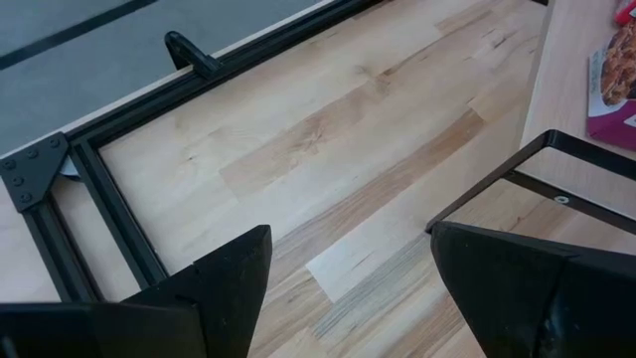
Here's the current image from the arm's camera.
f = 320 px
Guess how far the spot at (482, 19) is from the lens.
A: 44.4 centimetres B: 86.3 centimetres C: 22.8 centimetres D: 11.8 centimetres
A
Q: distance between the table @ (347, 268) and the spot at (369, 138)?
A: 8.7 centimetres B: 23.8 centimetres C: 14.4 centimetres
C
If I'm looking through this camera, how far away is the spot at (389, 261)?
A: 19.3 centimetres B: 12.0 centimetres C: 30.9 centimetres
C
